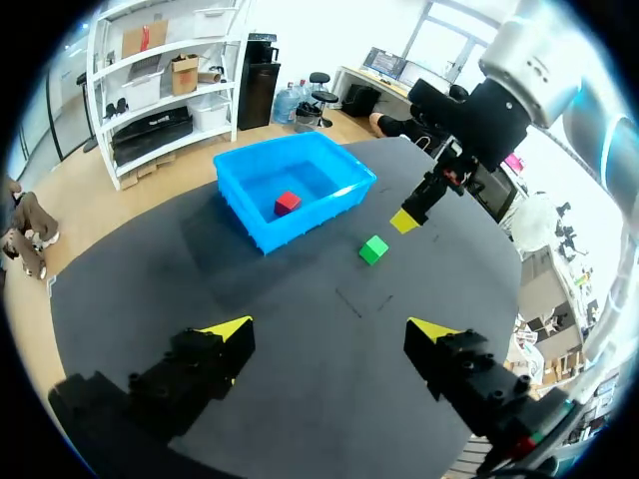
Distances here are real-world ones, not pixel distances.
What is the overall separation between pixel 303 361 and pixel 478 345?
209 mm

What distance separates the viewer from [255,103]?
151.9 cm

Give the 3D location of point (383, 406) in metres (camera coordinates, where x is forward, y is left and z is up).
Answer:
(0.208, -0.072, -0.213)

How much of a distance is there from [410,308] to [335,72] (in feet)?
9.152

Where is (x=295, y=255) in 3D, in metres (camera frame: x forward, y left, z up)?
(0.300, 0.049, -0.017)

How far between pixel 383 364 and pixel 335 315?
0.097m

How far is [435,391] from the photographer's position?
0.206ft

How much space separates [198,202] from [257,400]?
312mm

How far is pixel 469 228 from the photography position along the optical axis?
50.7cm

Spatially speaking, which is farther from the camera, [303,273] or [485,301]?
[485,301]

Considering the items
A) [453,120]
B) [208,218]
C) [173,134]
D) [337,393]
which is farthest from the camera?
[173,134]

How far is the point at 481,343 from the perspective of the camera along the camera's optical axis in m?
0.062

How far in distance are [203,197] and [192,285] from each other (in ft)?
0.539

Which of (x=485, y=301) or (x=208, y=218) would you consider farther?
(x=485, y=301)

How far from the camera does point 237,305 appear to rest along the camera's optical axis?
0.236 metres

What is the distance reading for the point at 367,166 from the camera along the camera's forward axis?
0.501m

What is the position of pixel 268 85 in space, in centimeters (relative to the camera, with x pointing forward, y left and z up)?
(142.6, 54.6, 142.2)

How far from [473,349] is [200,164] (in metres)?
1.759

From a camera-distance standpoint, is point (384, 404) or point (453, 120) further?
point (384, 404)

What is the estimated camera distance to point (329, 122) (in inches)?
85.87

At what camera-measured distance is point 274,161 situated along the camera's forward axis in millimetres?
365

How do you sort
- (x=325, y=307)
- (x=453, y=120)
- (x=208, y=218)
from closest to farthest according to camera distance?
(x=453, y=120) → (x=325, y=307) → (x=208, y=218)

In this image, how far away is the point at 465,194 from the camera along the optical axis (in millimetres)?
637
